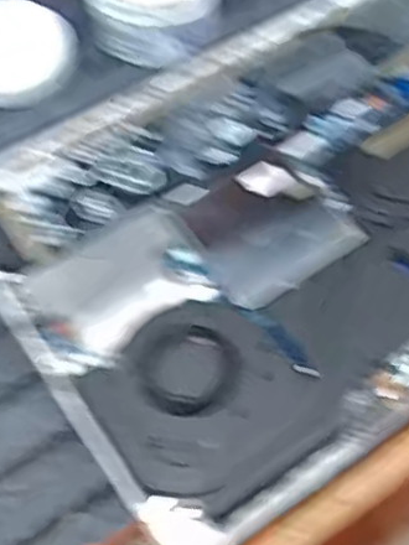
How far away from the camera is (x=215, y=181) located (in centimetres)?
47.3

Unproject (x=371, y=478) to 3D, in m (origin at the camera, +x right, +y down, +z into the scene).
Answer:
(0.083, 0.103, 0.407)

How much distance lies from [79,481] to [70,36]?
297 mm

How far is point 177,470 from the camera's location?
0.385 meters

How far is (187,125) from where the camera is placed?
1.614ft

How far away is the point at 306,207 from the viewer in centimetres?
46.3

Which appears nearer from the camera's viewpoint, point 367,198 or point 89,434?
point 89,434

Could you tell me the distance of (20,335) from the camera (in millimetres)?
428

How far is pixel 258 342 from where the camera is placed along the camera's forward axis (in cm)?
41.5

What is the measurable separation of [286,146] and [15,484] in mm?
238

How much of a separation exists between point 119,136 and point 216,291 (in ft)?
0.383

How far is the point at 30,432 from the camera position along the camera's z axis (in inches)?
16.51

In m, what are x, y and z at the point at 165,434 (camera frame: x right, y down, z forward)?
(-0.018, 0.076, 0.394)

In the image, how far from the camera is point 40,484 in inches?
16.01

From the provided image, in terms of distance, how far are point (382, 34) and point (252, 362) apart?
24.5 cm

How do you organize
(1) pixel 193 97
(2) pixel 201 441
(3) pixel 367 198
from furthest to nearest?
(1) pixel 193 97 > (3) pixel 367 198 > (2) pixel 201 441

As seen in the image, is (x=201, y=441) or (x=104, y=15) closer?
(x=201, y=441)

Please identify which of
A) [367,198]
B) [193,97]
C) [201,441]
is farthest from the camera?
[193,97]

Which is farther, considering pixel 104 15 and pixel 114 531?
pixel 104 15

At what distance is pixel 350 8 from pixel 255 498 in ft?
1.089

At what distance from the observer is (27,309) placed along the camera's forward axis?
43.8 cm

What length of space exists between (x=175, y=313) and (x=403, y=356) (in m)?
0.117

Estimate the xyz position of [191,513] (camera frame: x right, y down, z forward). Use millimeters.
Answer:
(-6, 110, 380)
